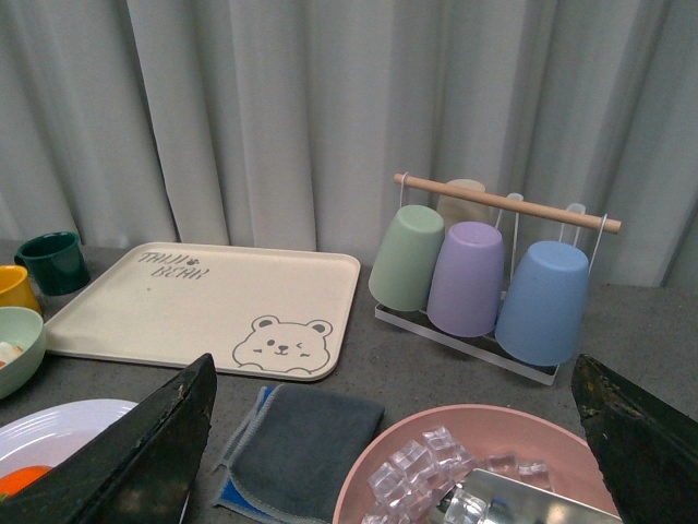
| camera depth of point (141, 377) | 0.493 m |
| depth at point (460, 322) | 0.453 m |
| point (81, 498) depth value | 0.060 m |
| camera-to-point (347, 206) distance | 0.665 m |
| point (241, 83)/point (147, 287) closer to camera | point (241, 83) |
| line length point (241, 83) to point (347, 206) | 0.226 m |
| measured depth of point (227, 97) | 0.606 m |
